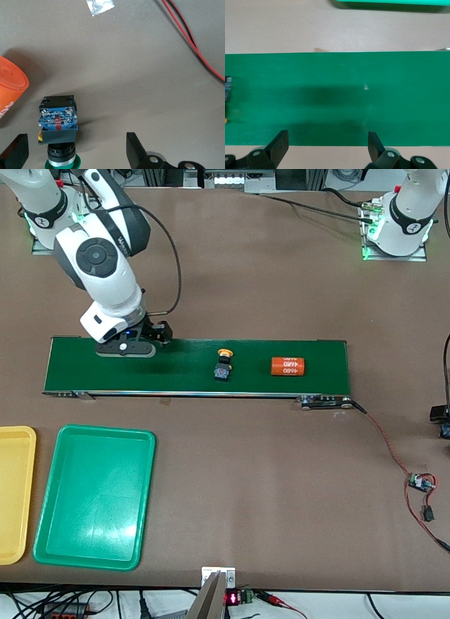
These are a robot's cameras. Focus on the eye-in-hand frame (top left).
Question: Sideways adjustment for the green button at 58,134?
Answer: 19 mm left

